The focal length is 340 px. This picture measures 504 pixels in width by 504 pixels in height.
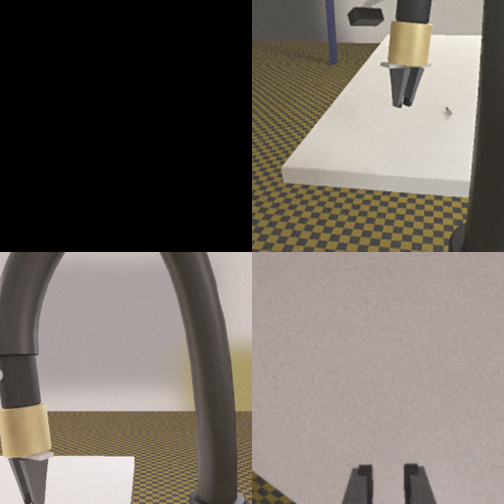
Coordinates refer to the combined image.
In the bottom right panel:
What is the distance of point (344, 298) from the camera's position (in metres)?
0.179

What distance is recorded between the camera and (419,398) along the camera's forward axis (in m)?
0.198

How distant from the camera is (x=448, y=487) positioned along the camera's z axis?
22.5cm

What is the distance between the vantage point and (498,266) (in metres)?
0.160

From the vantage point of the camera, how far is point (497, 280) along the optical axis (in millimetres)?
163

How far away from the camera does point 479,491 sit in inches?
8.75

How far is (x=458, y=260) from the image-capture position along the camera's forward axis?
16.2 cm

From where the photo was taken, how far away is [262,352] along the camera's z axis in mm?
201
